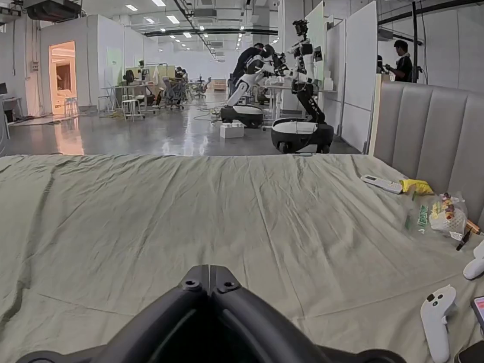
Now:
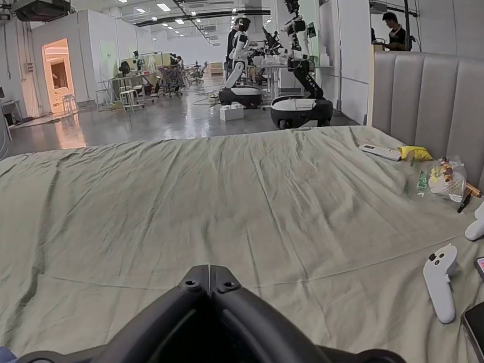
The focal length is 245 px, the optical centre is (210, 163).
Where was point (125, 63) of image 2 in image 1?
[129, 72]
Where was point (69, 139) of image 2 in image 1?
[67, 143]
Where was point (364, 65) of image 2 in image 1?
[368, 93]
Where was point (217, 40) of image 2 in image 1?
[223, 56]
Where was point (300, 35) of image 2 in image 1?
[306, 58]
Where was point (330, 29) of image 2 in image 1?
[336, 54]
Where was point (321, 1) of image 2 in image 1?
[329, 25]
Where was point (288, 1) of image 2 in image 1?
[297, 23]
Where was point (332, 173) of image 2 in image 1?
[333, 204]
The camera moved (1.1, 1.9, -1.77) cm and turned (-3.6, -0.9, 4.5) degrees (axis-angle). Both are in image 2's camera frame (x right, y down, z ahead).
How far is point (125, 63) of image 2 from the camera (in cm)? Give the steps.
Match in image 1: (129, 72)
Lens distortion: too large to triangulate
Depth ≈ 589.4 cm
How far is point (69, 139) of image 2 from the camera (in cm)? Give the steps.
Match in image 1: (67, 143)
Lens distortion: too large to triangulate
Depth ≈ 368.8 cm
